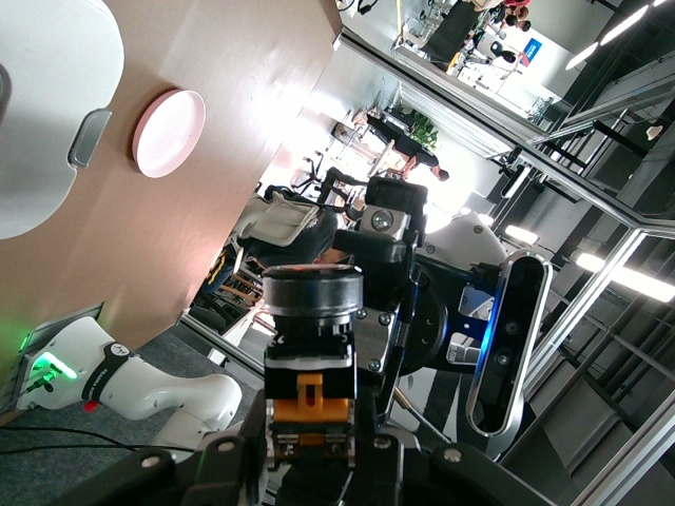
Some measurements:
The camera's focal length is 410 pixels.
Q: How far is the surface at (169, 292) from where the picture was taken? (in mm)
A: I'd estimate 1335 mm.
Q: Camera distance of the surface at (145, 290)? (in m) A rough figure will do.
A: Estimated at 1.15 m.
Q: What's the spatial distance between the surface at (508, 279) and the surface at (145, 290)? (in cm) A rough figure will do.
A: Roughly 112 cm in a straight line.
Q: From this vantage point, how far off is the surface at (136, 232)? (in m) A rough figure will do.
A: 0.93 m.
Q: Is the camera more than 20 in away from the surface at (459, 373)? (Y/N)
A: N
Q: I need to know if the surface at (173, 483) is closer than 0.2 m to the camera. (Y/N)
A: Y
